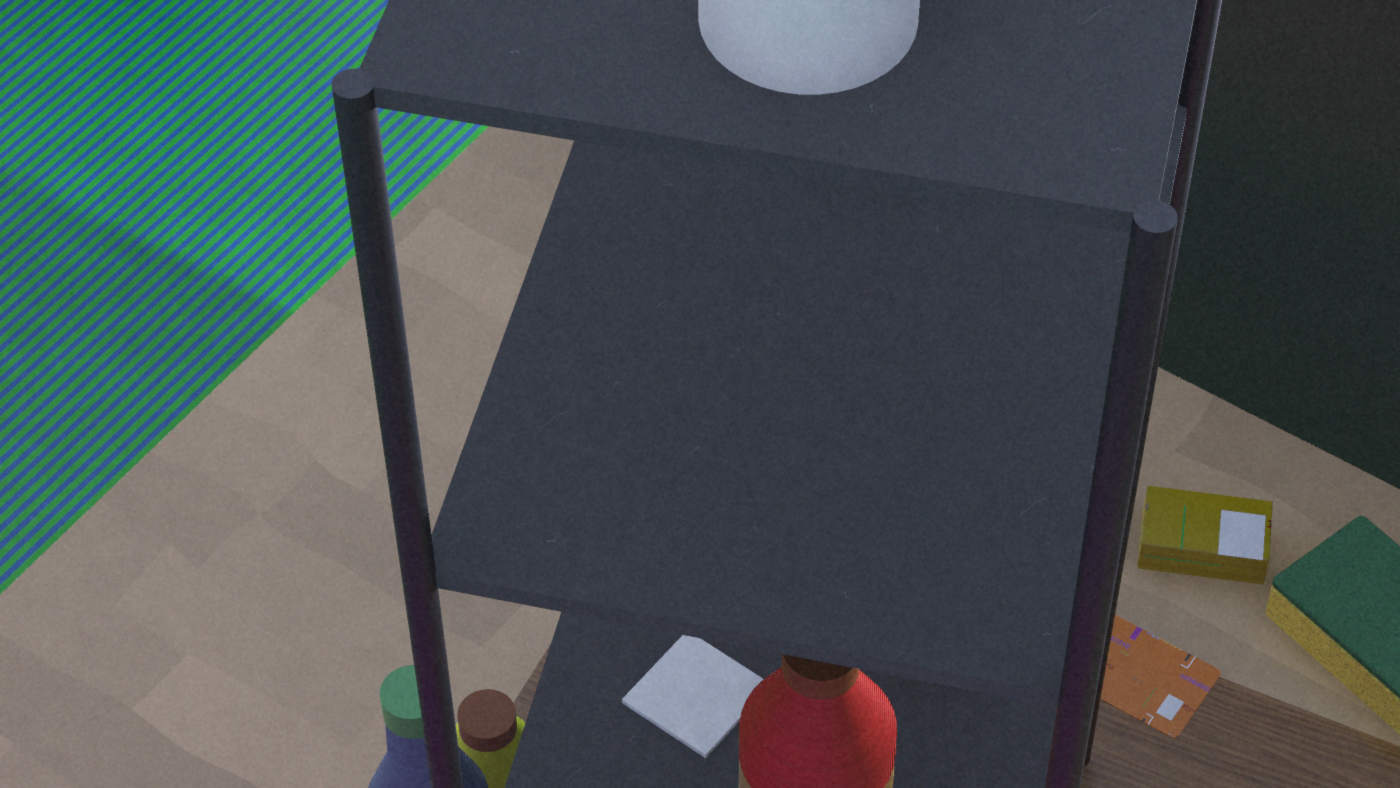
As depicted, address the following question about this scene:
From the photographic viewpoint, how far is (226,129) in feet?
9.427

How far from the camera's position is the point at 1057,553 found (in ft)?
3.627

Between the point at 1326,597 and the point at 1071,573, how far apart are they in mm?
612

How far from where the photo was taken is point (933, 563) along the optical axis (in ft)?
3.619

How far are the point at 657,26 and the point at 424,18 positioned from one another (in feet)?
0.235

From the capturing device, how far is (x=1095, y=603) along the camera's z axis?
101.1 centimetres

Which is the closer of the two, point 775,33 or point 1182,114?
point 775,33

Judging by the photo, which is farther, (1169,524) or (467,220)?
(467,220)

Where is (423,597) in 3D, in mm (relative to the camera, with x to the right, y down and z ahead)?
(-101, 74, 1105)

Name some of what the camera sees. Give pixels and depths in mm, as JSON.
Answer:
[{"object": "tile", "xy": [693, 694], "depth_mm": 1363}, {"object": "box", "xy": [1205, 534], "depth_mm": 1712}]

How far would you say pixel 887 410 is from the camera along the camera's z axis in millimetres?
1149

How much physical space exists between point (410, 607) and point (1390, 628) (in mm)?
733

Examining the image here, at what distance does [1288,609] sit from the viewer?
66.20 inches

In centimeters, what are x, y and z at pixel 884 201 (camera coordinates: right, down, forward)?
(7.4, -7.8, 121.7)

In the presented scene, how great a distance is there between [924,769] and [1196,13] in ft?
1.177

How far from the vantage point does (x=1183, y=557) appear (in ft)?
5.616

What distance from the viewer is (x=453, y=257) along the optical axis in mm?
1882
